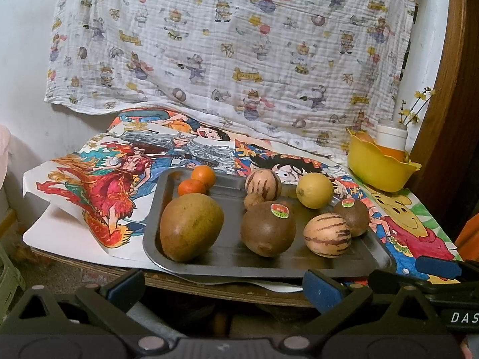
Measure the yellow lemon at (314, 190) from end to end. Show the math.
Actual span ≈ 5.5 cm
Edge pixels: (314, 172), (314, 209)
Span in pixels = 209 - 172 = 37 px
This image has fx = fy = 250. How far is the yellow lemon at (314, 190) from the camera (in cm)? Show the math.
Distance from the camera = focal length · actual span / span in pixels = 250 · 5.5 / 37 = 37.2 cm
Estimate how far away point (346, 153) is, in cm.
64.6
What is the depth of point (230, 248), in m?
0.253
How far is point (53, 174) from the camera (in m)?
0.231
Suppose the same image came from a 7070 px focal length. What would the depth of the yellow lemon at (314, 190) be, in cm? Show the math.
Distance from the camera = focal length · actual span / span in pixels = 7070 · 5.5 / 37 = 1050.9 cm
